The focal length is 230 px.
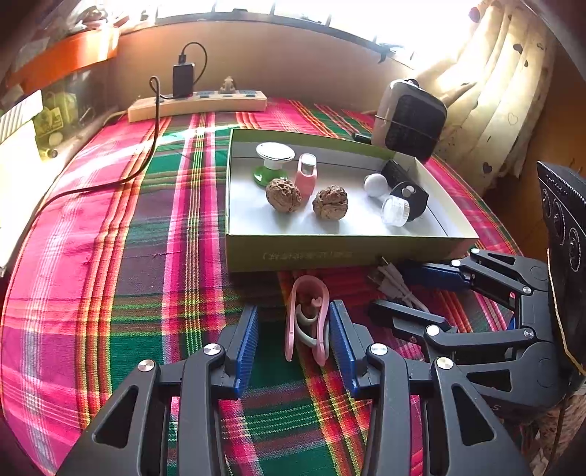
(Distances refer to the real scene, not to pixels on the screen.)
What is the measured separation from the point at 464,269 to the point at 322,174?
0.553ft

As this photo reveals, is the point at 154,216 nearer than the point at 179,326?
No

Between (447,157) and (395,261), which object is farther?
(447,157)

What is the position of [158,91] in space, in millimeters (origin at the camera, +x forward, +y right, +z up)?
(144, -126, 146)

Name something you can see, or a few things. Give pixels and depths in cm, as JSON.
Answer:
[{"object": "green box", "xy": [340, 252], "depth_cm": 14.2}]

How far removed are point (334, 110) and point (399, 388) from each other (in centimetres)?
55.5

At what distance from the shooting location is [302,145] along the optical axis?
0.228m

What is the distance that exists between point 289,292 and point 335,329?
48mm

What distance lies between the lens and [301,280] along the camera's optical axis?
129 millimetres

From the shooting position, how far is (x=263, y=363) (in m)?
0.111

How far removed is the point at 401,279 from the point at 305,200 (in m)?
0.106

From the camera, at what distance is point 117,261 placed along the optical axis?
125 millimetres

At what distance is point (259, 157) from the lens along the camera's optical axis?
0.230m

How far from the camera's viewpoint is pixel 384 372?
64 millimetres

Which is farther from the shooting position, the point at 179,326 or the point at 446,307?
the point at 446,307

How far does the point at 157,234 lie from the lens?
0.147 meters

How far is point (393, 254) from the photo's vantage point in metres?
0.158

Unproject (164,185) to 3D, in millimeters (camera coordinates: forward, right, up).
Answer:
(180, -120, 59)
